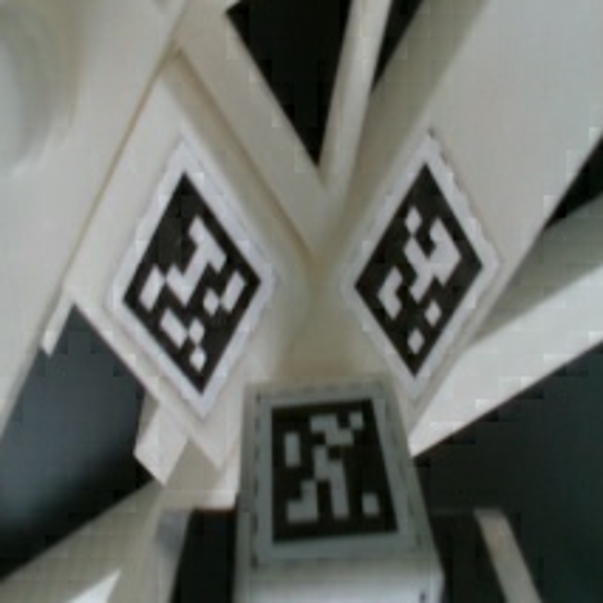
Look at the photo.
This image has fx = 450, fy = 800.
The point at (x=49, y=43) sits 0.078 m from the camera.
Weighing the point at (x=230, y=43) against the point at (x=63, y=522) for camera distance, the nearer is the point at (x=230, y=43).
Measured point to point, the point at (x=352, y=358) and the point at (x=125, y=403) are 0.137 m apart.
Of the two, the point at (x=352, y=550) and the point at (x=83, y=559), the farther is the point at (x=83, y=559).
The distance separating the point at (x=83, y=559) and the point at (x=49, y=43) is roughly 0.159 m.
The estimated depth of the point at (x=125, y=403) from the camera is 0.205 m.
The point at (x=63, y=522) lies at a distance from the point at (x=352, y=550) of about 0.199 m.
